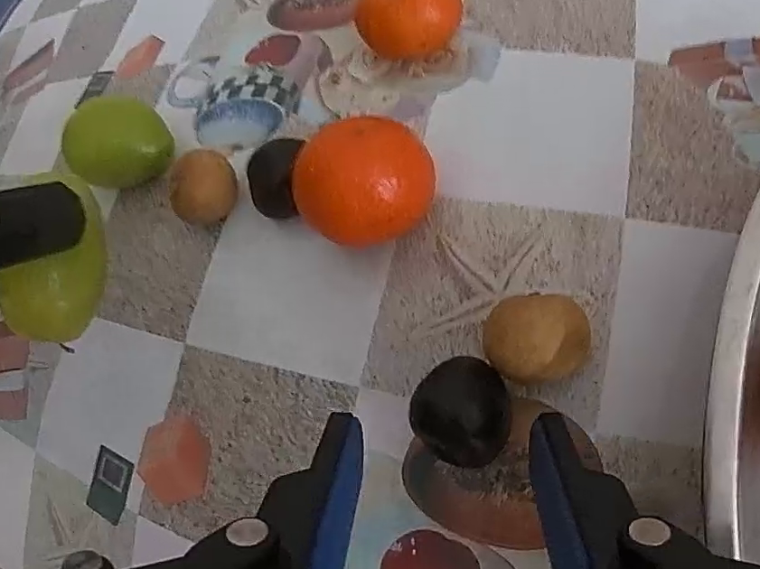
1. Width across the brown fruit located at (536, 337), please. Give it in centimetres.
About 2.7 centimetres
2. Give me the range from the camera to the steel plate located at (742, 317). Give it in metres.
About 0.106 metres
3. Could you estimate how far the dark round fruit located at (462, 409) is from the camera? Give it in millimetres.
About 124 millimetres
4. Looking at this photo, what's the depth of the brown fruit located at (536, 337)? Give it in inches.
About 5.0 inches
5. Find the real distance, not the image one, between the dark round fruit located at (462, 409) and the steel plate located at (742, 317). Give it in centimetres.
About 6.6 centimetres
